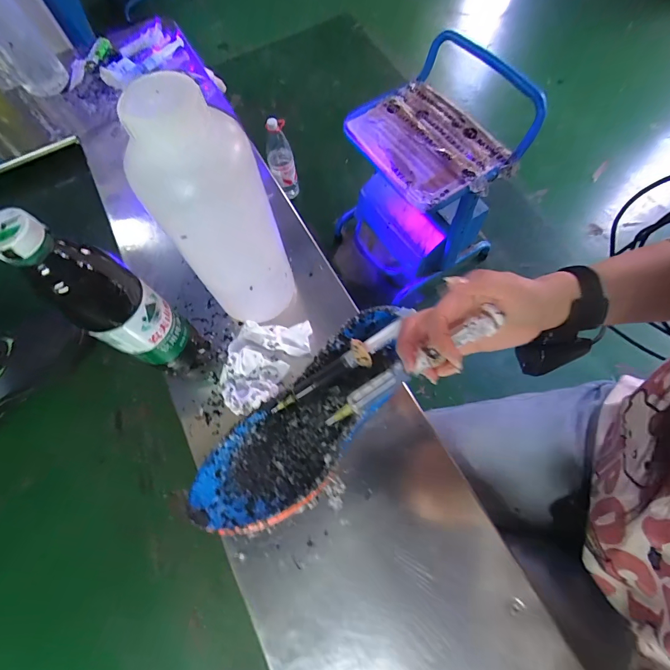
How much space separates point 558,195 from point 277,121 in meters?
1.13

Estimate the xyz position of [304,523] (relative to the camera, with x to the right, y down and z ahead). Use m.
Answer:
(-0.030, 0.183, 0.359)

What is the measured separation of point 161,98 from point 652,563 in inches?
17.38

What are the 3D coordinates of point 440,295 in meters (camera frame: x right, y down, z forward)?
(0.402, -0.150, 1.419)

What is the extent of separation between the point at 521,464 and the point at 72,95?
89.6 cm

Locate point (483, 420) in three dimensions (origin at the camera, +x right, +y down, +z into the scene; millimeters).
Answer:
(191, 109, 476)

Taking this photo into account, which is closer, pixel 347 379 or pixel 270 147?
pixel 347 379

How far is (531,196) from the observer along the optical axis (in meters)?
1.49

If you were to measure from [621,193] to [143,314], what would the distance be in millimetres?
1978

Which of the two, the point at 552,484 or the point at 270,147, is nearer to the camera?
the point at 552,484

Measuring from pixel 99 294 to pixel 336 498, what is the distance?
280 millimetres

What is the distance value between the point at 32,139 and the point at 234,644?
0.94 meters

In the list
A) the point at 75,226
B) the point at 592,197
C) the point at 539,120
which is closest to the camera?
the point at 75,226

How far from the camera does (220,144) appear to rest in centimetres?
26.6

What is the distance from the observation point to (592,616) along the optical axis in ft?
1.22

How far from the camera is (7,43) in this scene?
0.56 meters

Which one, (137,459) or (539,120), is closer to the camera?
(137,459)

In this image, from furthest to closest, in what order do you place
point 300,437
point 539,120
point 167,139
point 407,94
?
1. point 407,94
2. point 539,120
3. point 300,437
4. point 167,139

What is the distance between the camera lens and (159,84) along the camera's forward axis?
0.23m

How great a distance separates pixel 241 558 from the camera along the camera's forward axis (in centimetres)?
35.5

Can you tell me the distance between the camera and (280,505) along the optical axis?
346mm

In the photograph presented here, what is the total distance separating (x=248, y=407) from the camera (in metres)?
0.38

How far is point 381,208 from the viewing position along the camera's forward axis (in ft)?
4.06
